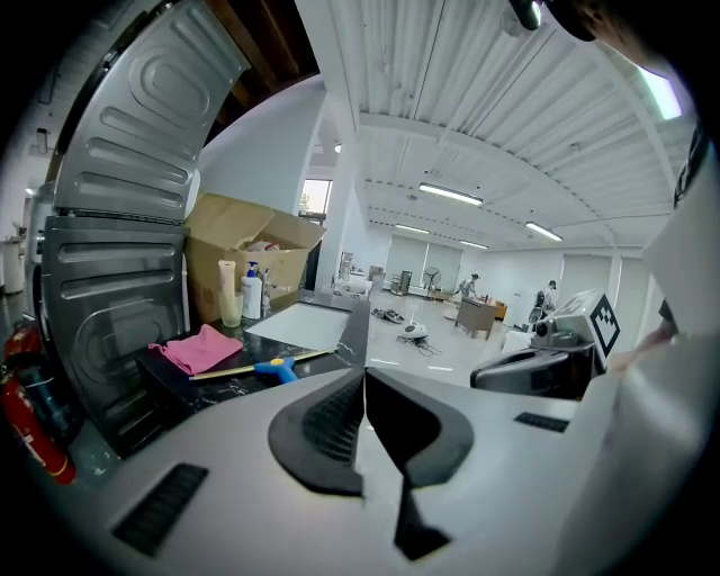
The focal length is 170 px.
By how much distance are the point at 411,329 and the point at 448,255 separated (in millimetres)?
2858

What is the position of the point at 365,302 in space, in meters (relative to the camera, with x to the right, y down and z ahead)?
(0.030, 0.098, 1.078)

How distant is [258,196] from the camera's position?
1.19 m

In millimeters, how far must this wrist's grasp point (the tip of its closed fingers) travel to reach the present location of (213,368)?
363

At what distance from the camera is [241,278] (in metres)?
0.53

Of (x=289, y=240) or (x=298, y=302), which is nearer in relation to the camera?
(x=298, y=302)

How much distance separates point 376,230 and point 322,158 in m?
2.23

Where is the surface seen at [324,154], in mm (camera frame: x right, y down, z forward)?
(-729, -2696, 2899)

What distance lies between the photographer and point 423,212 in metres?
4.07

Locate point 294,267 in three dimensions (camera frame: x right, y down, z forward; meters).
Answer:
(-0.374, -0.112, 0.918)

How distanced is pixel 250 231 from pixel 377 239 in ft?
13.70

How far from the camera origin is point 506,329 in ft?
13.03

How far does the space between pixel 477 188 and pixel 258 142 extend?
11.337 ft

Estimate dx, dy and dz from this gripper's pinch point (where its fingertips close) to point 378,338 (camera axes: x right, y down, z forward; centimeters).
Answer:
(27.1, 73.6, 242.4)

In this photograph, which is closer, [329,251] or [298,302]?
[298,302]

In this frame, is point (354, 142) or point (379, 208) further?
point (379, 208)

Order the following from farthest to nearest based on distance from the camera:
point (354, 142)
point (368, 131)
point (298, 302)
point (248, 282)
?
1. point (354, 142)
2. point (368, 131)
3. point (298, 302)
4. point (248, 282)

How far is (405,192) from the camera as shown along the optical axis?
131.98 inches

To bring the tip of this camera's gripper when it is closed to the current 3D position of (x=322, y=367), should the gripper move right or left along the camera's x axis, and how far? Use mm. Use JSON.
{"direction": "left", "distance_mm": 97}

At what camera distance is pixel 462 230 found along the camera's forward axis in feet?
13.46

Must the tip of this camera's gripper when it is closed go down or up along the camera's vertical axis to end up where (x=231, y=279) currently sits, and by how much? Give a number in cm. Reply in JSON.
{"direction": "up", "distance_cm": 7.4}

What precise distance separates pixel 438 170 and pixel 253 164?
2.73 meters

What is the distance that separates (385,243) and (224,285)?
4.35 metres

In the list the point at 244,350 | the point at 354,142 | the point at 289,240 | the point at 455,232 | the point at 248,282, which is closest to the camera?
the point at 244,350

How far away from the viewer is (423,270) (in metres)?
4.45

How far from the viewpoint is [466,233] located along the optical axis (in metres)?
4.09

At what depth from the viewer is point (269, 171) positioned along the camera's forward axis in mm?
1148
